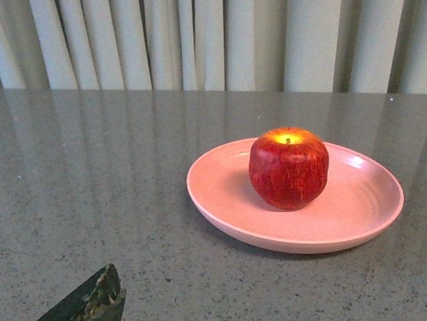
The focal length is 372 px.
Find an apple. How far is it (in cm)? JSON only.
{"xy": [289, 168], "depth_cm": 30.3}
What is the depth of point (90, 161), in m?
0.444
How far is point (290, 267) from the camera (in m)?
0.279
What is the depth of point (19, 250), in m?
0.294
